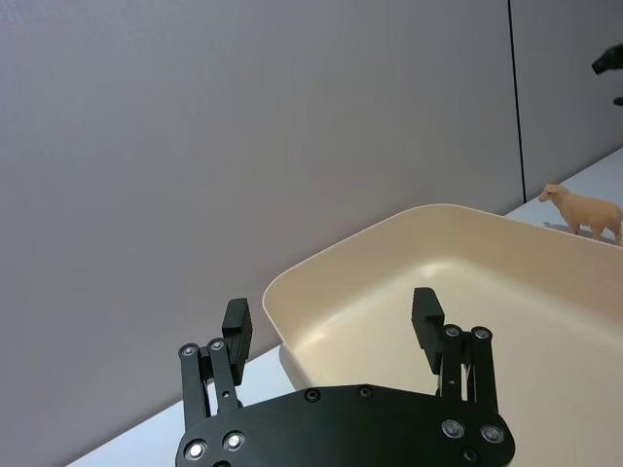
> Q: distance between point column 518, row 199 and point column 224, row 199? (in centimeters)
43.8 centimeters.
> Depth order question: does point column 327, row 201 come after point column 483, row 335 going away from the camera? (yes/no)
Yes.
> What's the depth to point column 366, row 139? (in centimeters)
41.2 centimeters.
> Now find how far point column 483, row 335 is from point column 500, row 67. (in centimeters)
44.5 centimeters.
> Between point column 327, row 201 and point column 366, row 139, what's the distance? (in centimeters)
7.9 centimeters.
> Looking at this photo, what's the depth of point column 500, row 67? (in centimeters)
47.8 centimeters.
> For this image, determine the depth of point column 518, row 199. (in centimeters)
56.2 centimeters.
